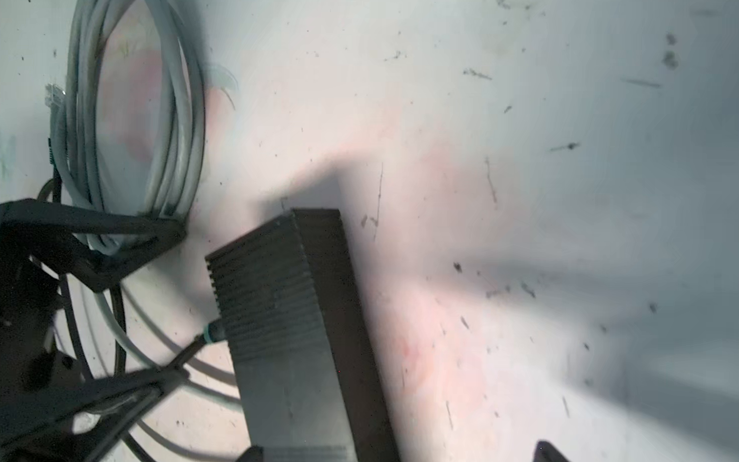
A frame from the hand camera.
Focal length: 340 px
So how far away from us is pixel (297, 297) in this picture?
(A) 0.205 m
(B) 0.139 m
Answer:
B
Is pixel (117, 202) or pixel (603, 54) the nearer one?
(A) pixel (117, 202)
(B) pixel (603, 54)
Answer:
B
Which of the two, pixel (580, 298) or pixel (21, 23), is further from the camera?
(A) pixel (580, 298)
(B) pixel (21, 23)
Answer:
B
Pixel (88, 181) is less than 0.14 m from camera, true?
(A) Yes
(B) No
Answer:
B
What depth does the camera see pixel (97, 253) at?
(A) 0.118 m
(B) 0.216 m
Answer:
B
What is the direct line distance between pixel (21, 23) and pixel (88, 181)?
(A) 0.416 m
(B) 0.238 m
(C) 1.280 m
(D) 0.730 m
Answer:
B
